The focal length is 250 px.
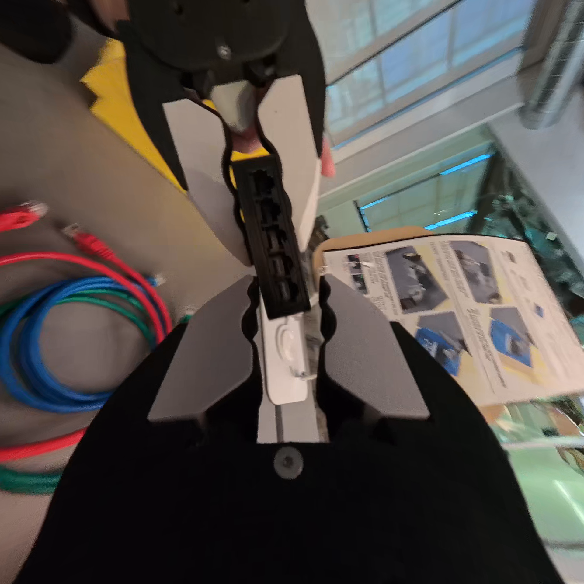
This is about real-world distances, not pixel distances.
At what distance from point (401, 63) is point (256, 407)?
3568mm

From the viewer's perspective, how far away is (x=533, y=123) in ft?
8.111

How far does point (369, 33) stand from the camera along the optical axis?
2.260 m

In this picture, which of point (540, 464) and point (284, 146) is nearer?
point (284, 146)

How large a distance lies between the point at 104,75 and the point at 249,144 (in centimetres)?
20.2

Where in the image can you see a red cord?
[36,447]

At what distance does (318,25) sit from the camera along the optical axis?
7.100 ft

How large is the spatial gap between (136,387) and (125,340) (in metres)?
0.210

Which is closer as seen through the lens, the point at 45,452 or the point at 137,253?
the point at 45,452

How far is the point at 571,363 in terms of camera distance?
39.8 centimetres

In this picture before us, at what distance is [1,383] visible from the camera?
6.40 inches

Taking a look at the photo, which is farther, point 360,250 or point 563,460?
point 563,460

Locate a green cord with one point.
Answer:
(26, 481)

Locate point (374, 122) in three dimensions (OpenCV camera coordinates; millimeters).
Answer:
(1014, -2090, 3020)

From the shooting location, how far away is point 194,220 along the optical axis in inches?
15.02

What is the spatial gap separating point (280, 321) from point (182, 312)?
0.848ft

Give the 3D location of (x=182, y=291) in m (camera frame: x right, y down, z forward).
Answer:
(-0.144, -0.001, 0.322)

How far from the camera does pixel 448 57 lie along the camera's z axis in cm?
249.8

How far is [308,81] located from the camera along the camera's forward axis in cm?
12.7
